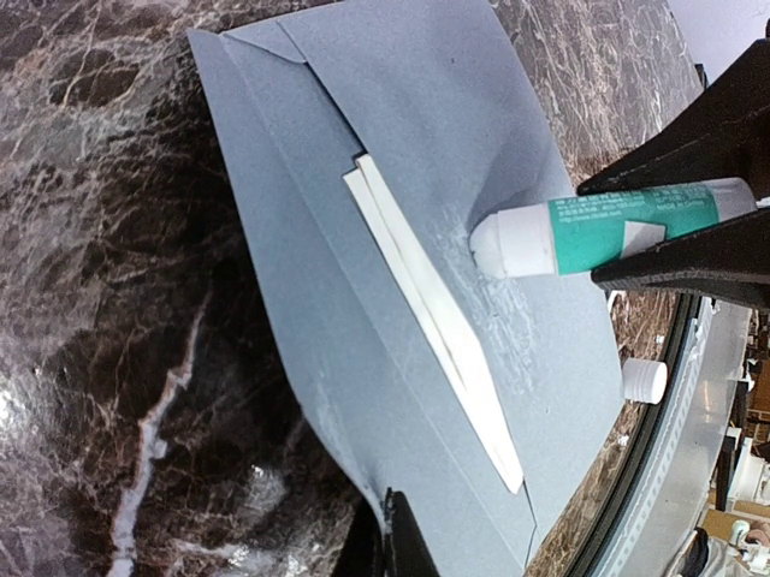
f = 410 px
Scanning the image from right to left, would you reach the small white cap near 645,378 before or after the gripper?
before
If the small white cap near 645,378 were slid sideways to the nearer side edge of the photo, which edge would it reach, left or right?
right
